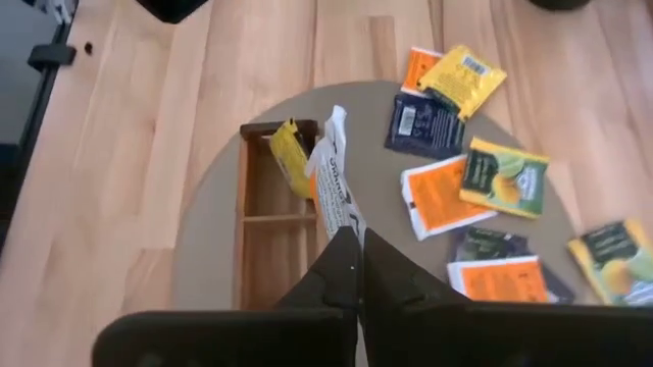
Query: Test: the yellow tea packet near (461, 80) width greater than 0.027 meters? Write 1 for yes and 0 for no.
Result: 1
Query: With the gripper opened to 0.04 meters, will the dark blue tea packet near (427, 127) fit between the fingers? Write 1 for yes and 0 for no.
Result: 0
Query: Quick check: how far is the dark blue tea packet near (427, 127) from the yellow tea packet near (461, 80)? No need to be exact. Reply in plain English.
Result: Best guess: 0.07 meters.
